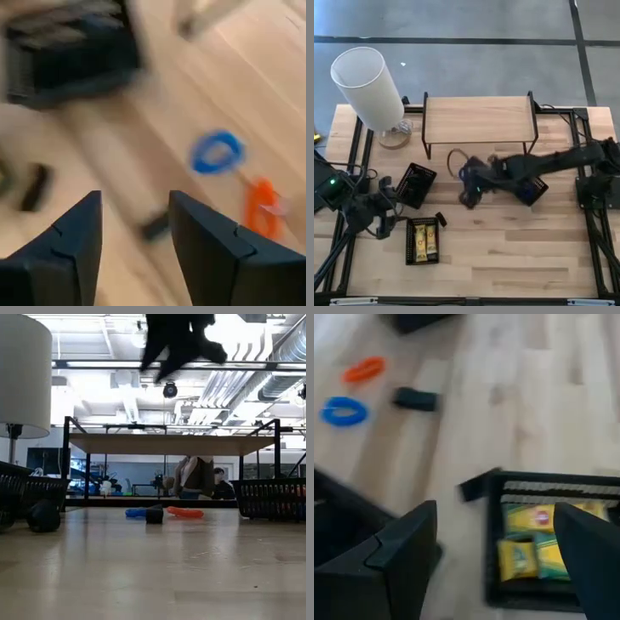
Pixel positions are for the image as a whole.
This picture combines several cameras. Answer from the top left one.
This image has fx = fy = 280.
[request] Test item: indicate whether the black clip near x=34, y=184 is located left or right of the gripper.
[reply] Left, that's it.
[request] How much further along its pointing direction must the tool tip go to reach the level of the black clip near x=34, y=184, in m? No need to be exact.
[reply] The black clip near x=34, y=184: 0.18 metres.
